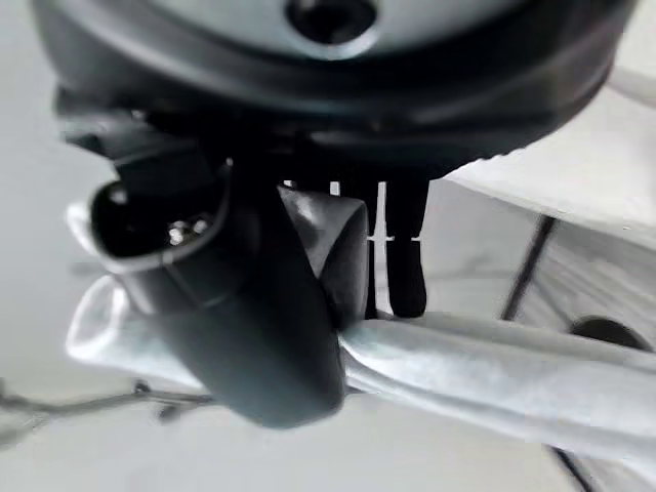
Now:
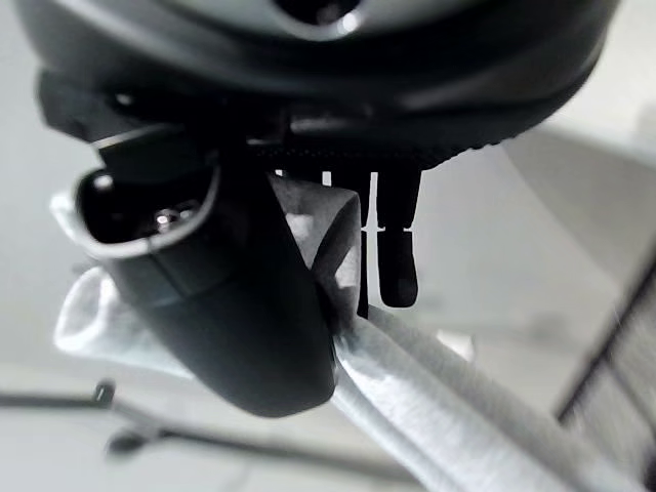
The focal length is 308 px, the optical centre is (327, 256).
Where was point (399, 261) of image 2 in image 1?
moved
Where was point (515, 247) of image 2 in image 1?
[441, 208]
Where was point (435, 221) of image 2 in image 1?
hidden
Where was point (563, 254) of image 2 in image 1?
[479, 207]
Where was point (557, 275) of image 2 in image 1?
[478, 223]
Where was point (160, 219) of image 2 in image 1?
moved
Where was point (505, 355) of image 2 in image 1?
[452, 291]
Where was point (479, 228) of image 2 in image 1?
hidden
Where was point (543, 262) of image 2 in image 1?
[465, 216]
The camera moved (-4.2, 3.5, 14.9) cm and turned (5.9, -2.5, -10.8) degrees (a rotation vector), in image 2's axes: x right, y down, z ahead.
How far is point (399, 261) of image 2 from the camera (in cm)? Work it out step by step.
Same point in image 1: it moved, so can't triangulate
Depth by eye: about 14.3 cm
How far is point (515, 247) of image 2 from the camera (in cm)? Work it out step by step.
Same point in image 1: (441, 208)
Lens distortion: small
Without the rotation = (441, 208) rotated by (-5.9, 2.5, 10.8) degrees = (460, 263)
Disparity in x = 460 - 515 = -55 px
Pixels from centre = 460 - 327 = 133 px
Depth = (focal length * move right - pixels from centre * move ahead) / disparity = (308 * (-4.2) - 133 * 14.9) / (-55) = (-1293.6 - 1981.7) / (-55) = -3275.3 / (-55) = 59.6 cm
